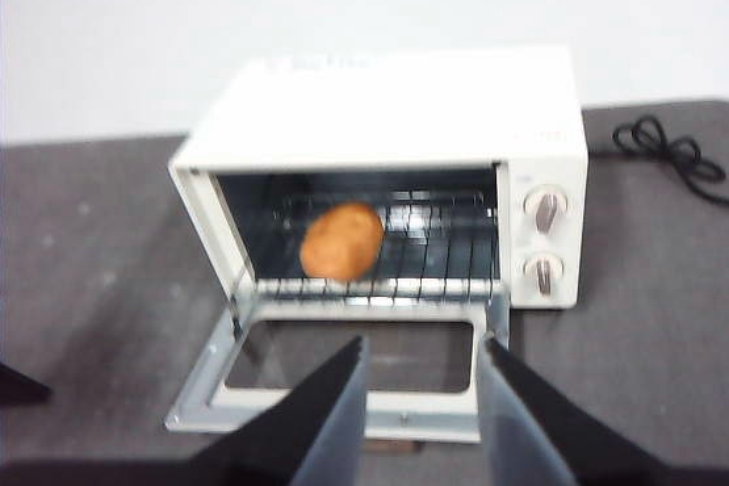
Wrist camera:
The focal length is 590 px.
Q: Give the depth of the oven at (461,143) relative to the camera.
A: 50.1 centimeters
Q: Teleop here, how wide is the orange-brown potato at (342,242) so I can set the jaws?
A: 7.0 centimeters
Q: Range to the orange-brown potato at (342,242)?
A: 53.6 centimeters
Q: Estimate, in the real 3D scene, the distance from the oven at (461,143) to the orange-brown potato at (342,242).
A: 14.0 centimeters
